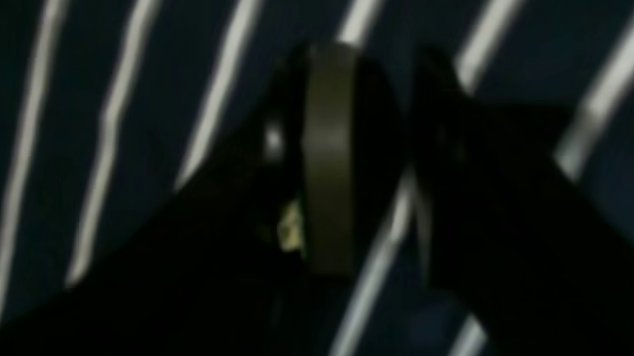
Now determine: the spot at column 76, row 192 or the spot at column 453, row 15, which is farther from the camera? spot at column 76, row 192
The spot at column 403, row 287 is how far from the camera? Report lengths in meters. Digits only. 0.137
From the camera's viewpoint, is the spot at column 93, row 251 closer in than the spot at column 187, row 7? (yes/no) No
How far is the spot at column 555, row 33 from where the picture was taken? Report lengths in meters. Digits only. 0.110
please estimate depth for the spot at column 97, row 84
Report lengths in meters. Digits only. 0.162
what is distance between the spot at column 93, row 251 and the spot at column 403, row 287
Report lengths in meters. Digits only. 0.096
